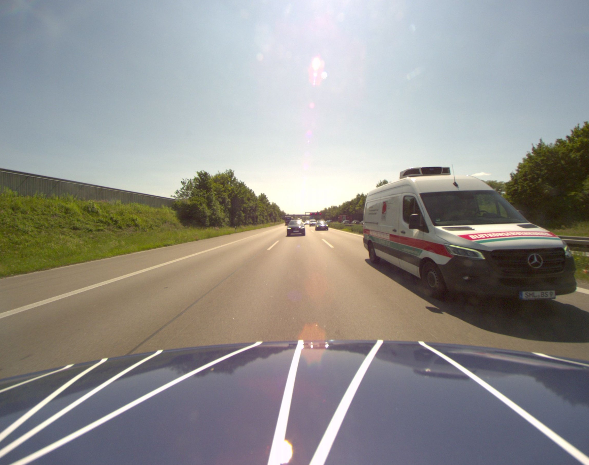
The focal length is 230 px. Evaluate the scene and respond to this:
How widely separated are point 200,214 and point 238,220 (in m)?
19.5

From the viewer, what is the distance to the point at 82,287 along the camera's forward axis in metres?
6.90

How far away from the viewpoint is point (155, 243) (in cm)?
1743

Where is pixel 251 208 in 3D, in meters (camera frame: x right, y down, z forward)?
(-11.76, -6.76, 66.30)

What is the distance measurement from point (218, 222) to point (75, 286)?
114 feet

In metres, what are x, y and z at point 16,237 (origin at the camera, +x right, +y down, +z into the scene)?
(-14.42, 0.25, 12.72)

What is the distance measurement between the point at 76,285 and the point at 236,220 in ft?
150

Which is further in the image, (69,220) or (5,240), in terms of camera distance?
(69,220)

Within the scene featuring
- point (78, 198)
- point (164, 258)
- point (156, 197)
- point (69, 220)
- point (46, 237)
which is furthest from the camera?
point (156, 197)

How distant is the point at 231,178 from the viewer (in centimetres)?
5308

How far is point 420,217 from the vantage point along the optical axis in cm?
815

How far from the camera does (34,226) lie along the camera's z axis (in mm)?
14391

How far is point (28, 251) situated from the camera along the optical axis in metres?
12.2

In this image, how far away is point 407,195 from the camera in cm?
789

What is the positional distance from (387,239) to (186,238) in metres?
21.9

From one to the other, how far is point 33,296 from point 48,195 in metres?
17.1

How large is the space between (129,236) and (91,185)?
21.4ft

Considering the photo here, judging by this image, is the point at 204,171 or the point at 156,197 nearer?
the point at 156,197

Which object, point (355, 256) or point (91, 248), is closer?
point (355, 256)

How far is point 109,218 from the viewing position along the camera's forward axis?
804 inches

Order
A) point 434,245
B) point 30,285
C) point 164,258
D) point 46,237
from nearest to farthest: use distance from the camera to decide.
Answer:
point 434,245 → point 30,285 → point 164,258 → point 46,237

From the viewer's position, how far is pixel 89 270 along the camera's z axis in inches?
391

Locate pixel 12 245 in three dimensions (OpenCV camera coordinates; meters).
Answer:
(-14.22, 0.61, 12.39)
